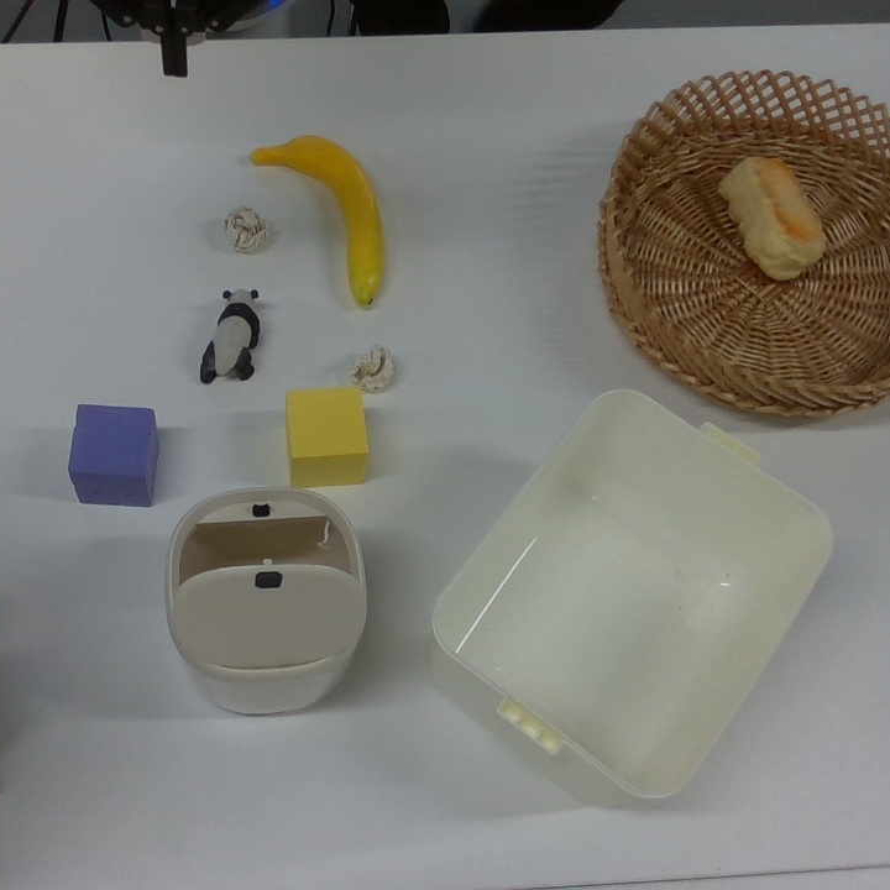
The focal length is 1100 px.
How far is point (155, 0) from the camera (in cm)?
61.4
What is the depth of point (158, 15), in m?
0.63
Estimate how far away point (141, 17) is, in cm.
64.0
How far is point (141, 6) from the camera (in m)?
0.62
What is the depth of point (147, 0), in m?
0.61
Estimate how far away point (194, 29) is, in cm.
64.1
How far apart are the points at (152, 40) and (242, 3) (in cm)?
6.7
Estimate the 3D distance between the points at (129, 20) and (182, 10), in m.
0.04
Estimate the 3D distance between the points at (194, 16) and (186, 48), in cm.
3.4
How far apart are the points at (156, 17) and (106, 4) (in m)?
0.03
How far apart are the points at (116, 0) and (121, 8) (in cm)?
0.5
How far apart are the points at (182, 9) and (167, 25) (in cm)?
2.3
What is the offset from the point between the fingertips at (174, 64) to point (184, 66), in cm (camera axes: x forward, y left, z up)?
-1.0, -0.7, -0.4
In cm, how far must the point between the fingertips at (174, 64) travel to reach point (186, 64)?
1.3
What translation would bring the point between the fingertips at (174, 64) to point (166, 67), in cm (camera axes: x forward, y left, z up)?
-1.4, 0.4, -0.6
